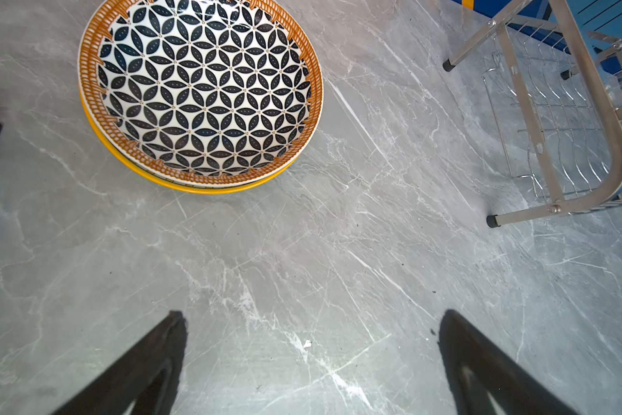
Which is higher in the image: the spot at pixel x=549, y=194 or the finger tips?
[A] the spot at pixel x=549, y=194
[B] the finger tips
A
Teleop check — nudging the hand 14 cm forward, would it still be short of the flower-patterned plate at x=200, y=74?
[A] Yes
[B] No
A
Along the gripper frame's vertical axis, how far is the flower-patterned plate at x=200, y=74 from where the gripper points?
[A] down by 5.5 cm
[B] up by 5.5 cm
B
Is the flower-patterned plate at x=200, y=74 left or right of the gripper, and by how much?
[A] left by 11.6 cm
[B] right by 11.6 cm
A
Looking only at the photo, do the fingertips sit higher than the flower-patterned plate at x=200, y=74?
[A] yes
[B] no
B
